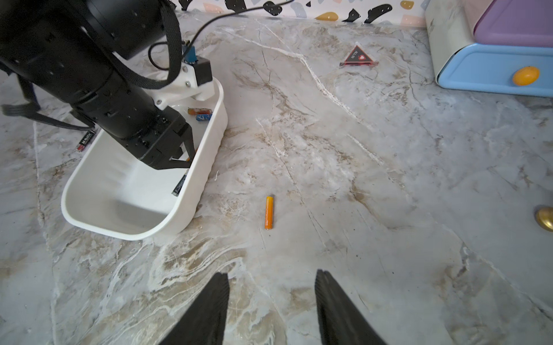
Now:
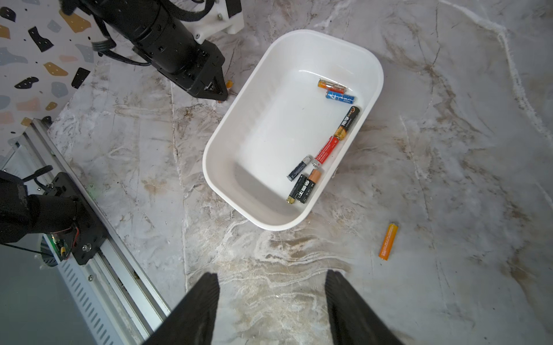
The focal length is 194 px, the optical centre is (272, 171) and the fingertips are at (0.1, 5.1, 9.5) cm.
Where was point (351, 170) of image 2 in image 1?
[229, 168]
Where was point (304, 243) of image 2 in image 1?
[200, 249]
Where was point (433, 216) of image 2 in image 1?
[296, 179]
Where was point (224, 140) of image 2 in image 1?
[92, 176]
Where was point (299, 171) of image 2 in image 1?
[182, 183]
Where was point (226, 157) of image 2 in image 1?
[102, 197]
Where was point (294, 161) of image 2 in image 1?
[177, 178]
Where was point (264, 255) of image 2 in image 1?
[160, 282]
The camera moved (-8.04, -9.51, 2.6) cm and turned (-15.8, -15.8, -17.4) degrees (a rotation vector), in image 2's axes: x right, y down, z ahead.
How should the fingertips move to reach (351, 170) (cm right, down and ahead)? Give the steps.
Match in image 1: (229, 168)
Lens distortion: small
With the camera's turn undone = (229, 168) rotated by (15.8, 15.8, 17.4) degrees = (293, 109)
Disparity in y = 109 - 170 = -61 px
Pixels from centre = 109 - 171 = -62 px
Depth = (focal length * move down - pixels from centre * move ahead) / disparity = (194 * (-9.51) - (-62) * 2.6) / (-61) = (-1844.94 - (-161.2)) / (-61) = -1683.74 / (-61) = 27.6 cm
Right of the camera = (x - centre x) * depth / focal length = (351 - 272) * 27.6 / 194 = 11.2 cm
Down from the camera = (y - centre y) * depth / focal length = (170 - 171) * 27.6 / 194 = -0.1 cm
Offset = (right, down, depth) - fingertips = (11.2, -0.1, 27.6) - (0.1, 5.1, 9.5) = (11.1, -5.2, 18.1) cm
Between the fingers? no
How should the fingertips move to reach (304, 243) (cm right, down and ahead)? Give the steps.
Match in image 1: (200, 249)
Lens distortion: small
With the camera's turn undone = (200, 249) rotated by (15.8, 15.8, 17.4) degrees = (248, 175)
Disparity in y = 175 - 243 = -68 px
Pixels from centre = 175 - 171 = 4 px
Depth = (focal length * move down - pixels from centre * move ahead) / disparity = (194 * (-9.51) - 4 * 2.6) / (-68) = (-1844.94 - 10.4) / (-68) = -1855.34 / (-68) = 27.3 cm
Right of the camera ~ 4.5 cm
Down from the camera ~ 9.5 cm
Offset = (right, down, depth) - fingertips = (4.5, 9.5, 27.3) - (0.1, 5.1, 9.5) = (4.4, 4.4, 17.8) cm
Between the fingers? no
